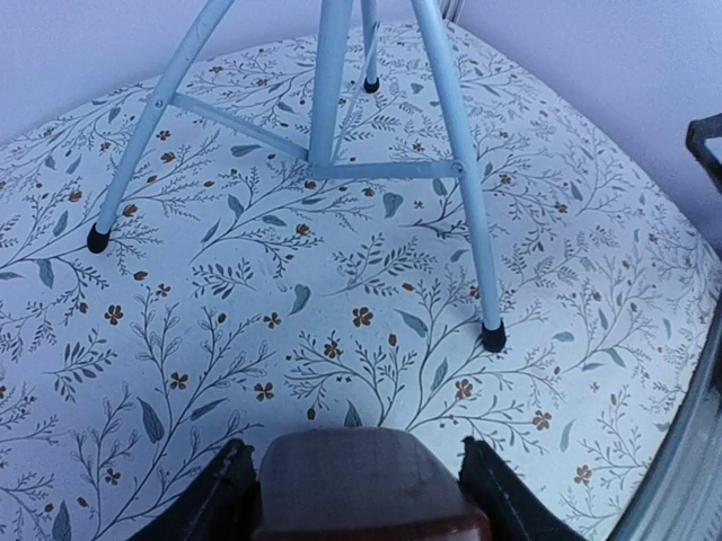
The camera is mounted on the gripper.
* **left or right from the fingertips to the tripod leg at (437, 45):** right
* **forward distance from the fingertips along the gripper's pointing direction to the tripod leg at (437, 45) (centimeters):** 14.1
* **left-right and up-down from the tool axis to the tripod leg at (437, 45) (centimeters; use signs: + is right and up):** (4.0, 11.5)
